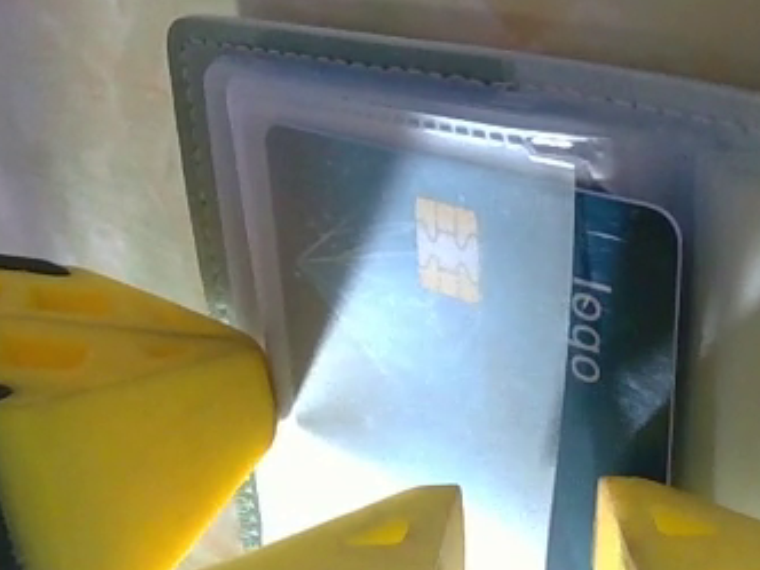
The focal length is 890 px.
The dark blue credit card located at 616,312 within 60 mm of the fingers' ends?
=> Yes
